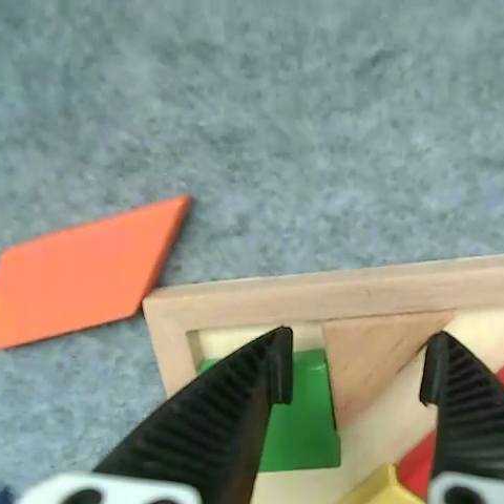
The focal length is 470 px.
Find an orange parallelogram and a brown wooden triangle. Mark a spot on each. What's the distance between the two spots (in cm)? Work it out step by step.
Orange parallelogram: pixel (80, 275), depth ≈ 12.1 cm
Brown wooden triangle: pixel (378, 352), depth ≈ 12.5 cm
Difference in the image plane ≈ 7.9 cm
Depth difference = 12.5 - 12.1 = 0.4 cm
Straight-line distance = sqrt(difference in the image plane^2 + depth difference^2) = sqrt(7.9^2 + 0.4^2) = 7.9 cm
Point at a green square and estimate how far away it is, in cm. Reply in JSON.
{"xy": [301, 425], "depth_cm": 12.9}
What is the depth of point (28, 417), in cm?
14.7
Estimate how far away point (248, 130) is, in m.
0.114
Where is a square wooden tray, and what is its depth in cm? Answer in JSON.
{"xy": [394, 287], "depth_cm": 11.8}
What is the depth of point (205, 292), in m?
0.124
